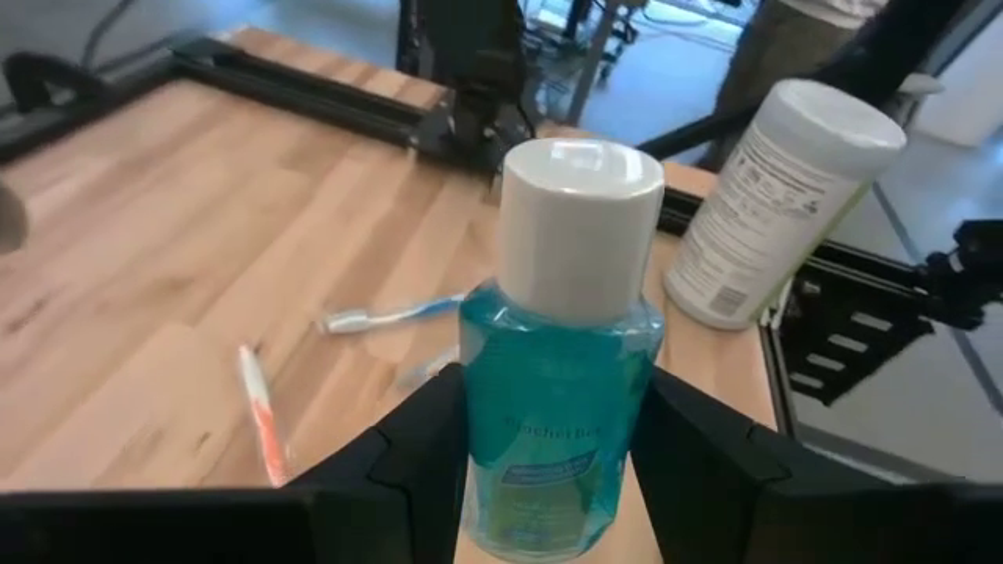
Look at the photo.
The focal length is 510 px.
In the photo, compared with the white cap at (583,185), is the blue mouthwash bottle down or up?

down

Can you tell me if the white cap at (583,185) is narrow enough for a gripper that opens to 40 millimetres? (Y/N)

Y

